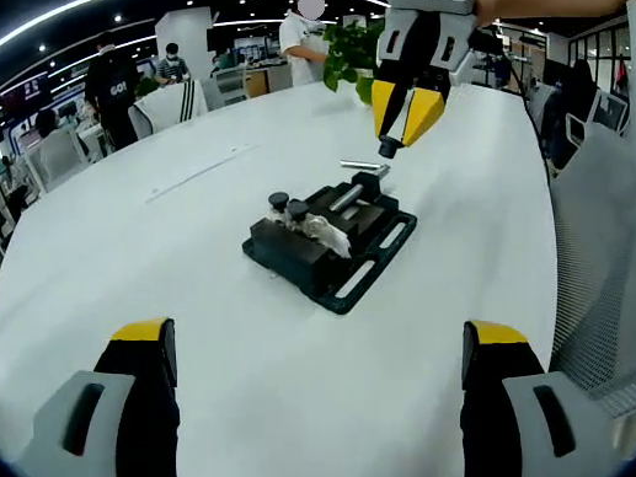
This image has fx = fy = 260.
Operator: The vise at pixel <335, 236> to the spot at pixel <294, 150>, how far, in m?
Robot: roughly 0.334 metres
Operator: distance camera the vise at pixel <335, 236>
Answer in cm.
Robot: roughly 21.8 centimetres
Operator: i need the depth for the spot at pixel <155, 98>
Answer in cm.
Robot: roughly 85.0 centimetres
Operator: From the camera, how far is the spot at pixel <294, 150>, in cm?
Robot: roughly 49.7 centimetres
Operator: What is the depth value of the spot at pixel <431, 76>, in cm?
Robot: roughly 15.5 centimetres
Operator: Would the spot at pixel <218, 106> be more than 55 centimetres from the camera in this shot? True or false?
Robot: true
